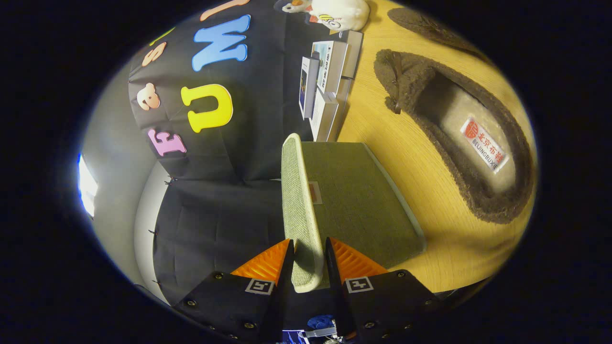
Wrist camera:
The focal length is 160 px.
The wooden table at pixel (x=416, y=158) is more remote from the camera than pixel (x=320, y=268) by 85 millimetres.
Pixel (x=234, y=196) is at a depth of 970 millimetres.
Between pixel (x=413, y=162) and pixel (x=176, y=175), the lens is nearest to pixel (x=413, y=162).
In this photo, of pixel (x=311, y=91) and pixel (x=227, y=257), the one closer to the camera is pixel (x=311, y=91).
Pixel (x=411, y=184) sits 207 millimetres from the camera.
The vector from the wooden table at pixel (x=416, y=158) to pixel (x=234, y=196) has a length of 1040 millimetres.
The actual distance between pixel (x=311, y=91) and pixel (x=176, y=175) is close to 1365 millimetres.
